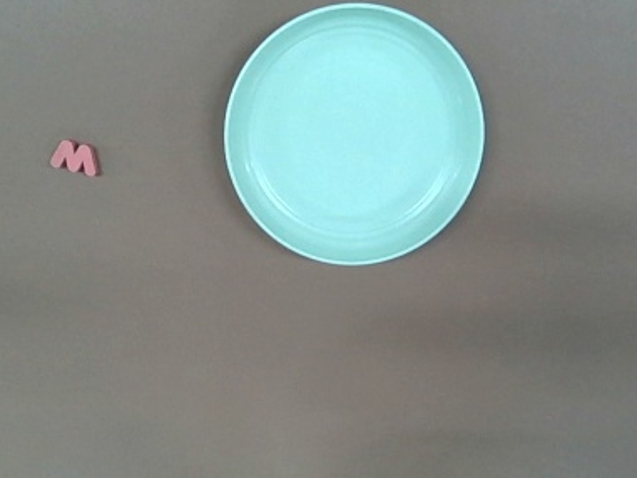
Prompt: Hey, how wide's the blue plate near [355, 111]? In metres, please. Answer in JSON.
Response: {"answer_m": 0.198}

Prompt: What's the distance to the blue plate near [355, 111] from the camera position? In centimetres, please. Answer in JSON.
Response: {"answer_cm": 50.3}

